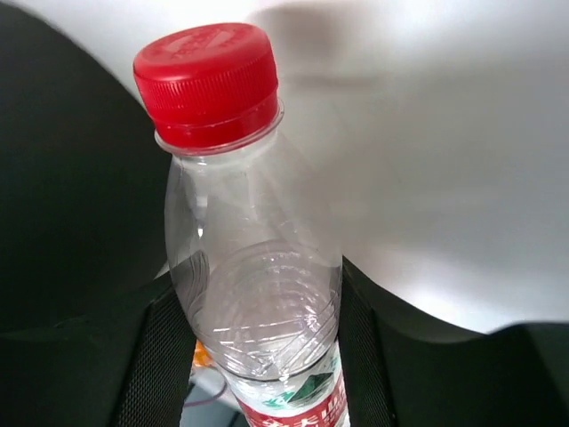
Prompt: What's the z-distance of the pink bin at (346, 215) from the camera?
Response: no pink bin in this image

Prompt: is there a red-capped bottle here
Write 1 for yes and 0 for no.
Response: 1

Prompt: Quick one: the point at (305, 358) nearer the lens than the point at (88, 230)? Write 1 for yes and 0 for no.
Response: 1

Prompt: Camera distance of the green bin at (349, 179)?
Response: green bin not visible

